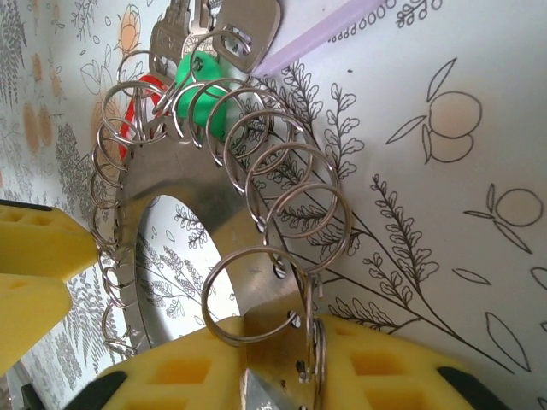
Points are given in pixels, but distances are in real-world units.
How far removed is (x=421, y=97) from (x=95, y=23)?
16.3 centimetres

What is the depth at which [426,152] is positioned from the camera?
6.8cm

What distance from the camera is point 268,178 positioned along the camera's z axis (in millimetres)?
98

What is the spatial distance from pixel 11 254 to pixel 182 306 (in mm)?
81

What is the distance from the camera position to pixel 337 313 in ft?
0.291

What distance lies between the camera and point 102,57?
16.0 centimetres

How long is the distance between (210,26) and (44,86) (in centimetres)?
18.5

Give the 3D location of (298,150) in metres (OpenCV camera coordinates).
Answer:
(0.006, -0.014, 0.089)

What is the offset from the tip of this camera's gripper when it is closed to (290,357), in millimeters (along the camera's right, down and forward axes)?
(2, 2, -11)

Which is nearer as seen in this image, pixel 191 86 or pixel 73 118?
pixel 191 86

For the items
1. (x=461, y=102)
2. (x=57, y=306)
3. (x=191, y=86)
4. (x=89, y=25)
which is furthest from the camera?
(x=89, y=25)

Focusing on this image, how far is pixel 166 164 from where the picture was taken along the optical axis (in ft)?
0.398

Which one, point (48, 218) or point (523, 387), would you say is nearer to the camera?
point (523, 387)

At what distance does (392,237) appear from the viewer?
0.075 metres

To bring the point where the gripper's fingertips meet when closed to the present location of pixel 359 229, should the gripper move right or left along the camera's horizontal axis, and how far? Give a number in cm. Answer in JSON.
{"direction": "right", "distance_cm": 1.9}

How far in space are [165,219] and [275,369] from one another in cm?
8.2

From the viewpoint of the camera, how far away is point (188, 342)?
7.5 centimetres

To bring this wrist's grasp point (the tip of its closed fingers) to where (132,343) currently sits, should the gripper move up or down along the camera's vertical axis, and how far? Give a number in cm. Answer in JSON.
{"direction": "down", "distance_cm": 3.9}

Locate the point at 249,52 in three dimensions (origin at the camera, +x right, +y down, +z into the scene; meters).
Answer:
(-0.008, -0.044, 0.096)

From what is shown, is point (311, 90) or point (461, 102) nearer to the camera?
point (461, 102)

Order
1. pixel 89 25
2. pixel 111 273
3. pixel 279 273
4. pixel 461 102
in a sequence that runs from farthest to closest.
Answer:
pixel 111 273
pixel 89 25
pixel 279 273
pixel 461 102

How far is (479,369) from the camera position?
0.067 meters

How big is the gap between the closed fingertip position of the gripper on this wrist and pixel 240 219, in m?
0.033

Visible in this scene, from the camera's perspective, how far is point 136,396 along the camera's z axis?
5.8 centimetres

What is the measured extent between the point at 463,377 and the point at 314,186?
0.048 m

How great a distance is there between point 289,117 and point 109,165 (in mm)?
124

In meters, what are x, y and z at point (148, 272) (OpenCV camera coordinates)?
(-0.062, 0.032, 0.160)
